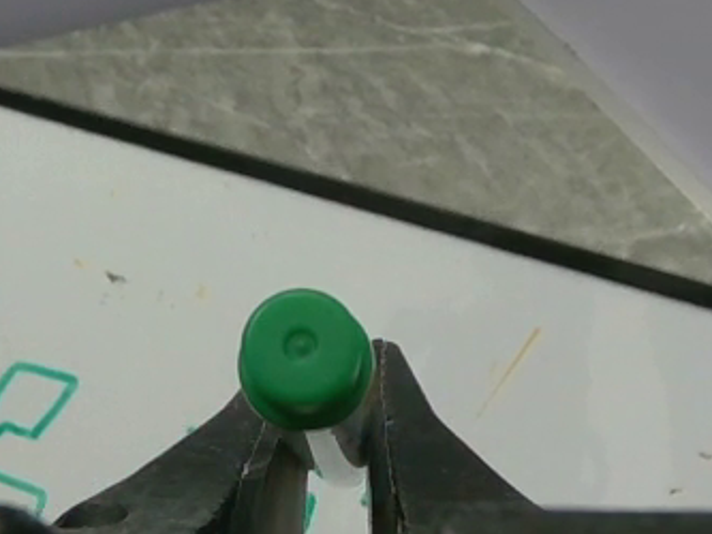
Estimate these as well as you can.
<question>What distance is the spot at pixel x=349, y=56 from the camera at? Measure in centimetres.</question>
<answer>59.9</answer>
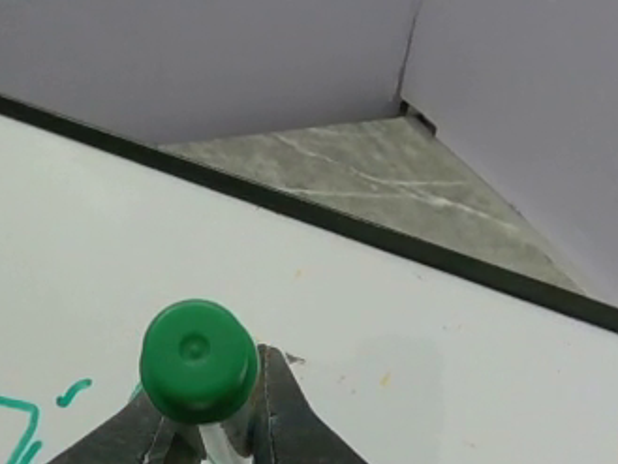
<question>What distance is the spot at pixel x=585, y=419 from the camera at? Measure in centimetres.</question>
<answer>17.8</answer>
